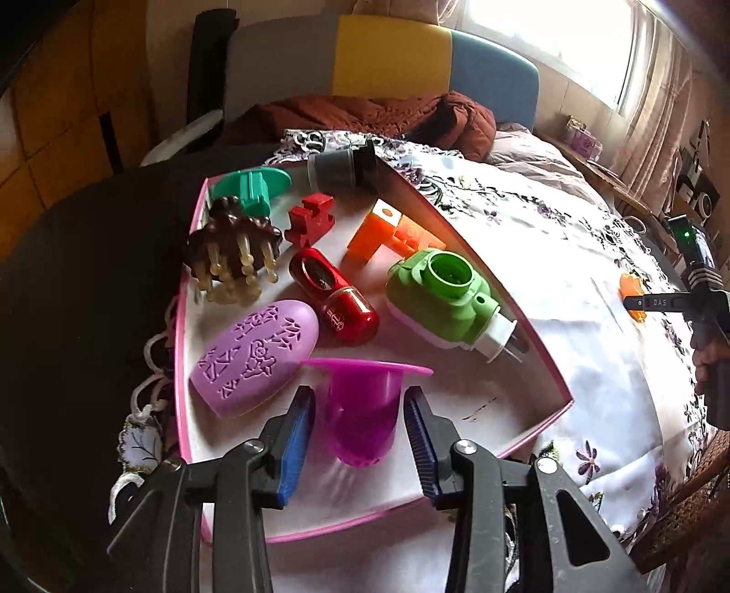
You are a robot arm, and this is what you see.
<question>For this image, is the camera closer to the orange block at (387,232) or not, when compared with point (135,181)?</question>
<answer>yes</answer>
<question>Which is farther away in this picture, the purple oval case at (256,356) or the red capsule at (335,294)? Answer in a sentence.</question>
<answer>The red capsule is further.</answer>
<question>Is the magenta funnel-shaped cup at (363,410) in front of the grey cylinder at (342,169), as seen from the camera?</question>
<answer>yes</answer>
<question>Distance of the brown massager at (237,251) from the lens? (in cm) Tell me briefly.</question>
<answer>Roughly 14.2 centimeters from the viewpoint.</answer>
